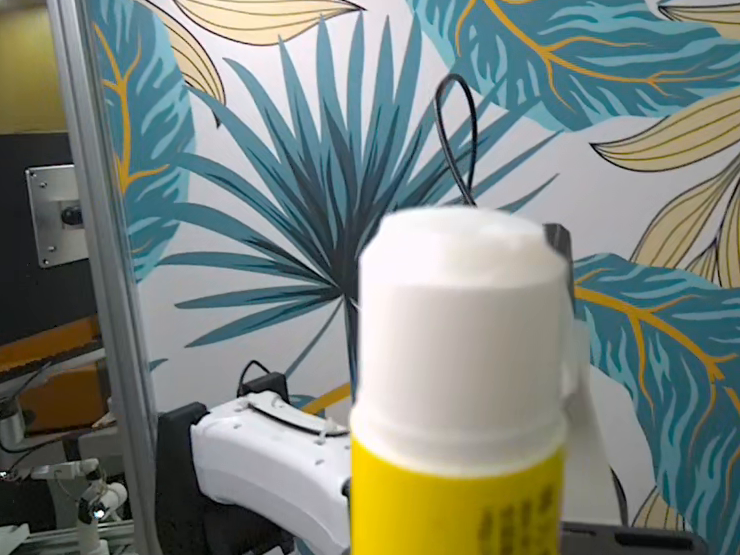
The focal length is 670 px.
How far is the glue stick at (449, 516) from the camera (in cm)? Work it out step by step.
Physical size ≈ 2.3 cm
Opposite edges: (350, 513), (559, 520)
Apparent size = √((559 - 350)² + (520 - 513)²) = 209 px
Depth = focal length · physical size / apparent size = 670 · 2.3 / 209 = 7.4 cm
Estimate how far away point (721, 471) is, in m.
0.767
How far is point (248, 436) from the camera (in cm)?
42.2
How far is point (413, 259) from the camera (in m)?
0.069
